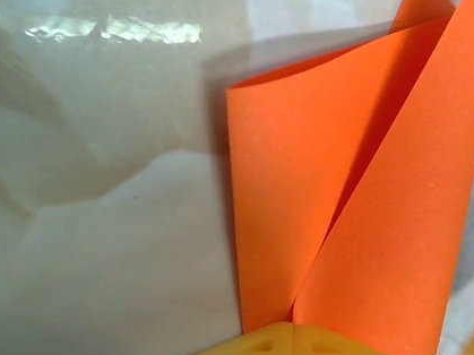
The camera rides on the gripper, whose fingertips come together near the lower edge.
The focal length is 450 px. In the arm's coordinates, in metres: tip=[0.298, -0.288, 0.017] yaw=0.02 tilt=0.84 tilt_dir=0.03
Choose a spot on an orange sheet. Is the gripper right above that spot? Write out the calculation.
Orange sheet: at (355, 140)
Going straight down, the gripper lands at: (282, 339)
Error right in the image ≈ 0.017 m
Error up in the image ≈ 0.042 m
Image right, in the arm's axes = (cos(yaw), sin(yaw)) = (cos(0.02), sin(0.02)) = (1.000, 0.020)
Image up, in the arm's axes = (-sin(yaw), cos(yaw)) = (-0.020, 1.000)
Move = error right * image right + error up * image up = 0.017 * (1.000, 0.020) + 0.042 * (-0.020, 1.000) = (0.016, 0.042) m
Goal = tip + move = (0.298, -0.288) + (0.016, 0.042) = (0.314, -0.246) m
Distance to move = sqrt(0.016^2 + 0.042^2) = 0.045 m
Lined up (within 0.02 m)? 0.045 >= 0.02, so no
